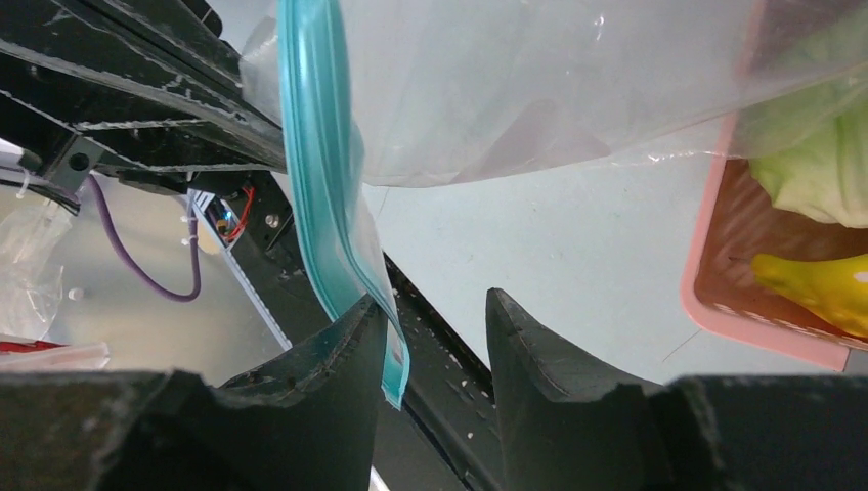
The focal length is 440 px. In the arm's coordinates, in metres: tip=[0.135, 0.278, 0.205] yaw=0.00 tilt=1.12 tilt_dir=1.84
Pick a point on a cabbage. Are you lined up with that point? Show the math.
Cabbage: pixel (819, 174)
Going straight down, the gripper lands at: (565, 309)
Gap right in the picture ≈ 0.133 m
Gap up in the picture ≈ 0.058 m
Picture right, in the arm's axes = (cos(yaw), sin(yaw)) = (cos(0.00), sin(0.00)) = (1.000, 0.000)
Picture up, in the arm's axes = (-sin(yaw), cos(yaw)) = (0.000, 1.000)
Move = gap right * picture right + gap up * picture up = 0.133 * (1.000, 0.000) + 0.058 * (0.000, 1.000) = (0.133, 0.058) m
Goal = tip + move = (0.135, 0.278) + (0.133, 0.058) = (0.268, 0.336) m
Distance to move = sqrt(0.133^2 + 0.058^2) = 0.145 m
Lined up (within 0.02 m)? 0.145 >= 0.02, so no
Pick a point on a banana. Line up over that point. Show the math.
Banana: pixel (819, 286)
Going straight down, the gripper lands at: (565, 309)
Gap right in the picture ≈ 0.134 m
Gap up in the picture ≈ 0.009 m
Picture right, in the arm's axes = (cos(yaw), sin(yaw)) = (cos(0.00), sin(0.00)) = (1.000, 0.000)
Picture up, in the arm's axes = (-sin(yaw), cos(yaw)) = (0.000, 1.000)
Move = gap right * picture right + gap up * picture up = 0.134 * (1.000, 0.000) + 0.009 * (0.000, 1.000) = (0.134, 0.009) m
Goal = tip + move = (0.135, 0.278) + (0.134, 0.009) = (0.269, 0.287) m
Distance to move = sqrt(0.134^2 + 0.009^2) = 0.134 m
Lined up before the move (within 0.02 m)? 0.134 >= 0.02, so no
